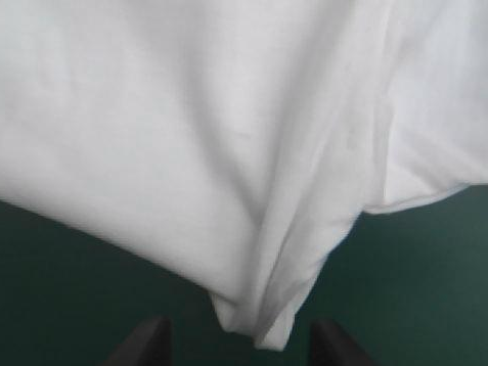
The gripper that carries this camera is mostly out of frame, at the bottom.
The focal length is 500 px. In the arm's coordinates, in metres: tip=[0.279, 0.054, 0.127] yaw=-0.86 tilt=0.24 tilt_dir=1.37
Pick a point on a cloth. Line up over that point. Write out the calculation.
Cloth: pixel (217, 137)
Spot straight below the gripper: (255, 299)
Offset right in the image ≈ -0.014 m
Offset up in the image ≈ 0.051 m
Image right, in the arm's axes = (cos(yaw), sin(yaw)) = (cos(-0.86), sin(-0.86)) = (0.652, -0.758)
Image up, in the arm's axes = (-sin(yaw), cos(yaw)) = (0.758, 0.652)
Move = offset right × image right + offset up × image up = -0.014 × (0.652, -0.758) + 0.051 × (0.758, 0.652) = (0.030, 0.044) m
Target = tip + move = (0.279, 0.054) + (0.030, 0.044) = (0.309, 0.098) m
Distance to move = √(0.030² + 0.044²) = 0.053 m
Already lined up (within 0.02 m)? 0.053 ≥ 0.02, so no
